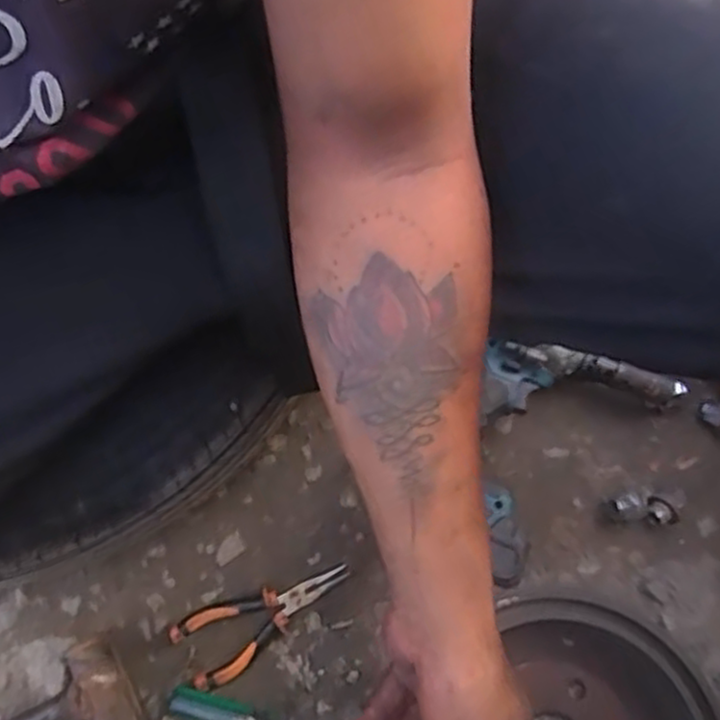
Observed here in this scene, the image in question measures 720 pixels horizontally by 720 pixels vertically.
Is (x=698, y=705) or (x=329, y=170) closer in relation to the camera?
(x=329, y=170)

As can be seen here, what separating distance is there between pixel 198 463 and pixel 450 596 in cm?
22.0

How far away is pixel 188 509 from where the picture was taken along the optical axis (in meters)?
0.65

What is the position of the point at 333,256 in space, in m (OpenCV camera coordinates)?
(-0.011, -0.045, 0.320)

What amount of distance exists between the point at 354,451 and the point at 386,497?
26 mm

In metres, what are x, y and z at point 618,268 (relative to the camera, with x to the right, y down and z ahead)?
(0.102, -0.036, 0.294)

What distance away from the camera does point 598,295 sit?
306 mm

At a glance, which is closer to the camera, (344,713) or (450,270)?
(450,270)

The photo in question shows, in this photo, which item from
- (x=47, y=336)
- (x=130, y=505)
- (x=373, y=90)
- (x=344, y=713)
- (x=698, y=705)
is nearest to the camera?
(x=373, y=90)

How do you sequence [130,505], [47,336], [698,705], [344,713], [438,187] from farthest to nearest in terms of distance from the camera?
1. [344,713]
2. [698,705]
3. [130,505]
4. [47,336]
5. [438,187]

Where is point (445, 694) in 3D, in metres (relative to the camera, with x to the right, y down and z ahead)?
(0.041, 0.160, 0.355)

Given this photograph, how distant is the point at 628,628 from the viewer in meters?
0.57

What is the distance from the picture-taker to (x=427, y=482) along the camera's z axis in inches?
13.45

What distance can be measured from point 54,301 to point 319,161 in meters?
0.17

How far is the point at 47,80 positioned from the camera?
26.5cm

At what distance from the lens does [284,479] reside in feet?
2.13

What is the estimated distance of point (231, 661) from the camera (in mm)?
605

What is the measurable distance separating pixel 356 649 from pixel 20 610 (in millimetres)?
282

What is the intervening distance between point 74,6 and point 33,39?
0.03 metres

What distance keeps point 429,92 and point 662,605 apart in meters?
0.52

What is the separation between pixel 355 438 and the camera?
1.146 feet

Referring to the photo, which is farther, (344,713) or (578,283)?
(344,713)

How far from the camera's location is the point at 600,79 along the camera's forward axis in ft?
0.93
